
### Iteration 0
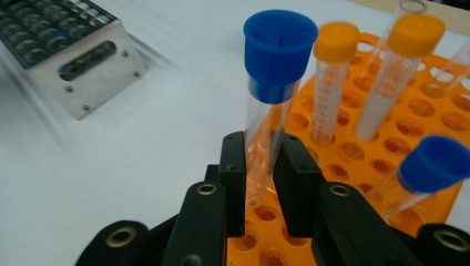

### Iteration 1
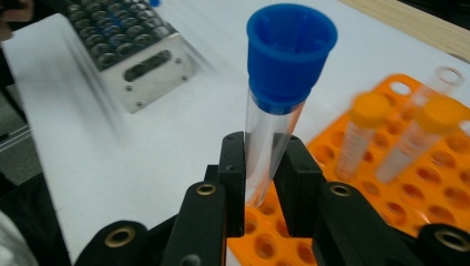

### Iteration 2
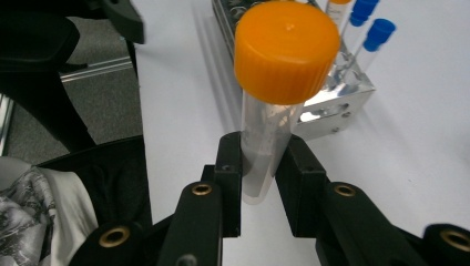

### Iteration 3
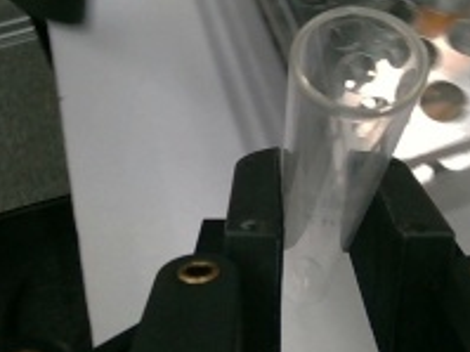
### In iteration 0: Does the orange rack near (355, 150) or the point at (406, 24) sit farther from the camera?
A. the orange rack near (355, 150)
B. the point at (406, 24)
A

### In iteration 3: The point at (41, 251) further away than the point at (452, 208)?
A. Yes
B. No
A

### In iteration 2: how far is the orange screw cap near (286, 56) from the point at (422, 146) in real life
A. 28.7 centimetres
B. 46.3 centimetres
A

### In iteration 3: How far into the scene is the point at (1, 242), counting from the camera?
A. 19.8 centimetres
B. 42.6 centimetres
B

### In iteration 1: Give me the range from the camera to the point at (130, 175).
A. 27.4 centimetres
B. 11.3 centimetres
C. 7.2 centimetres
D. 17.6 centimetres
A

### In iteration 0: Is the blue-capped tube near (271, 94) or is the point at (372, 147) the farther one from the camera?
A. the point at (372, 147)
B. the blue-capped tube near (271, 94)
A

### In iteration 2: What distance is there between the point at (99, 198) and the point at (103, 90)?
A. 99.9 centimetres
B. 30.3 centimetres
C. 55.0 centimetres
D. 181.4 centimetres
A

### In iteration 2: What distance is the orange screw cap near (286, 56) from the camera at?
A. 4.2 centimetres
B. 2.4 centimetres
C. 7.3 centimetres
A

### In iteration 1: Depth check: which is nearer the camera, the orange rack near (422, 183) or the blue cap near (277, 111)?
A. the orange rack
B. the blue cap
B

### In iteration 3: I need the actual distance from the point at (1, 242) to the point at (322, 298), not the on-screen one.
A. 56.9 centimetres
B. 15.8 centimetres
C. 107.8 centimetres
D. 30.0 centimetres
D

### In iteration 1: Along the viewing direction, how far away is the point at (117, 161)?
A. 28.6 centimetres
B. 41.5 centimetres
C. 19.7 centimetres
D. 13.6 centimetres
A

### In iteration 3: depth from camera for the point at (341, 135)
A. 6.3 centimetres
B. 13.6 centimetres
A

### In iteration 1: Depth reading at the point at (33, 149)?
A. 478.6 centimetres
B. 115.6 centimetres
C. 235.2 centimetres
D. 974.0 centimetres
B

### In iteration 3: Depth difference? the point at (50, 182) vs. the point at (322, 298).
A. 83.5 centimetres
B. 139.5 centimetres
A

